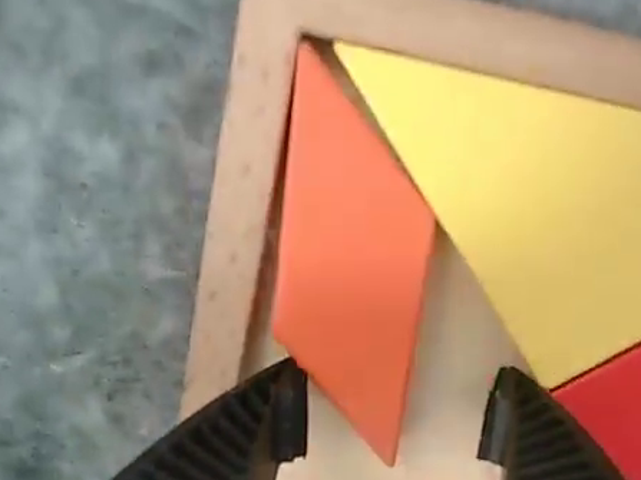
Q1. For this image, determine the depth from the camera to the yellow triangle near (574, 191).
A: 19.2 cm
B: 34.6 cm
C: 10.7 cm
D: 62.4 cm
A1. C

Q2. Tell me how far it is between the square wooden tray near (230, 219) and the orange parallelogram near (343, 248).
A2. 2.1 cm

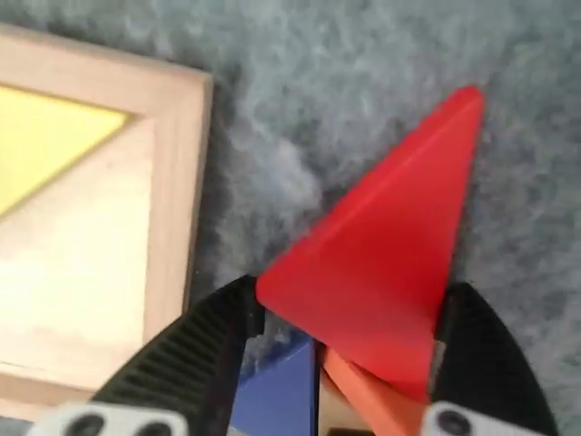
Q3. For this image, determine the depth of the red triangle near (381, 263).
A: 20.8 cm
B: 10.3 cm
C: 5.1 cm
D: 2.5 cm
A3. B

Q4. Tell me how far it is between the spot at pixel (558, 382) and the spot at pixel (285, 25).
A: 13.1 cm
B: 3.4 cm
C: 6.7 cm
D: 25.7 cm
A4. A

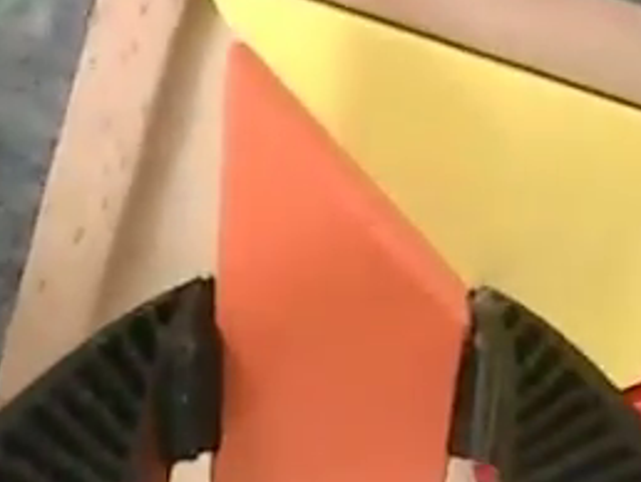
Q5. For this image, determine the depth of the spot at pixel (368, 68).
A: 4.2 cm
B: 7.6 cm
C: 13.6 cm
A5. C

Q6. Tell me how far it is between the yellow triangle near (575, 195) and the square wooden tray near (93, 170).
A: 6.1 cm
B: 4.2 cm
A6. A

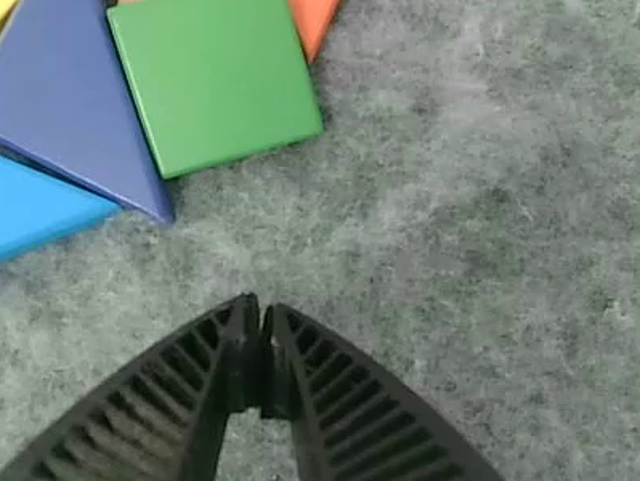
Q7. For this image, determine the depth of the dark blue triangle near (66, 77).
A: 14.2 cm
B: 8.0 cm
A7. A

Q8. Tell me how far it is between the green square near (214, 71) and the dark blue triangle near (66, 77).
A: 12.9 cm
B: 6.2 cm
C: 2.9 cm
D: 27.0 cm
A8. C

